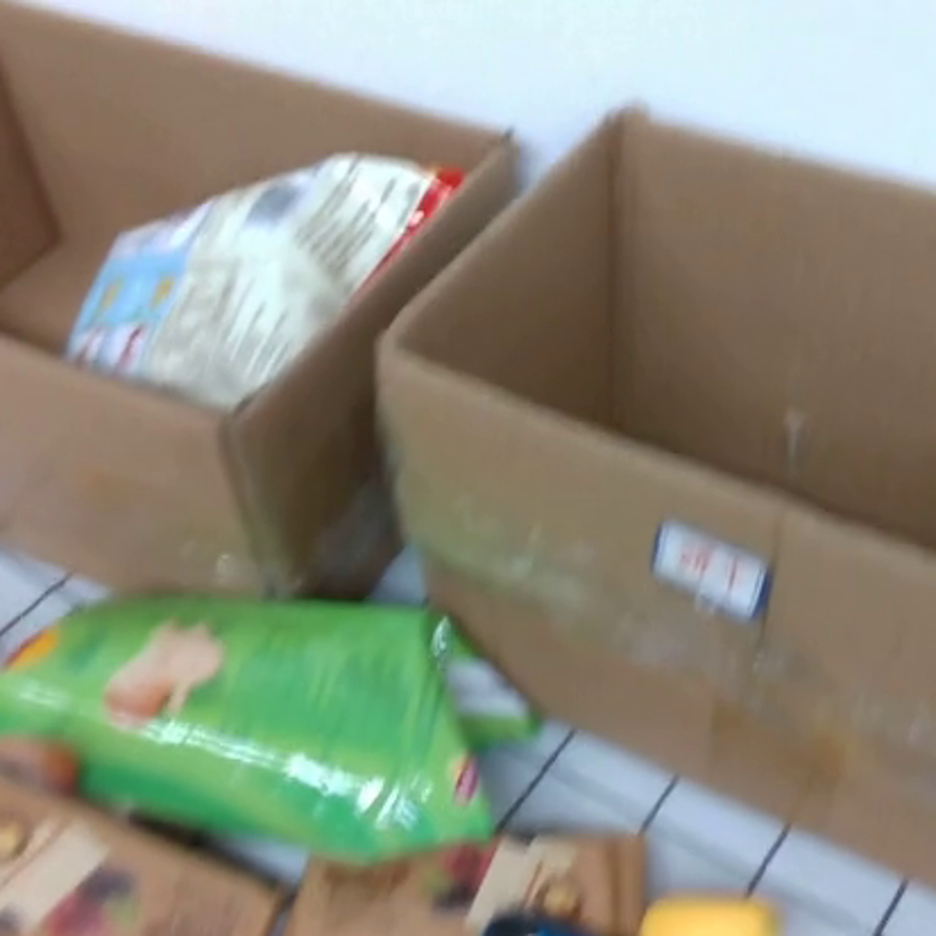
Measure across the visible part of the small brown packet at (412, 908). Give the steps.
Actual size ~ 13.0 cm
Opposite edges: (288, 924), (644, 881)
Apparent size = sqrt((644 - 288)**2 + (924 - 881)**2) = 359 px
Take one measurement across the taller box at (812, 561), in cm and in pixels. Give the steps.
Actual size ~ 23.6 cm
Opposite edges: (754, 801), (904, 187)
Apparent size = sqrt((904 - 754)**2 + (801 - 187)**2) = 632 px
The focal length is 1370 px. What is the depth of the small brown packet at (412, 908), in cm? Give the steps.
Distance = focal length * actual size / apparent size = 1370 * 13.0 / 359 = 49.6 cm
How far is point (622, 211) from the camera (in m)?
0.564
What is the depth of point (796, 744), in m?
0.487
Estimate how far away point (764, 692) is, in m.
0.464
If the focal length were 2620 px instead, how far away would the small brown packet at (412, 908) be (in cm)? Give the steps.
Distance = focal length * actual size / apparent size = 2620 * 13.0 / 359 = 94.9 cm
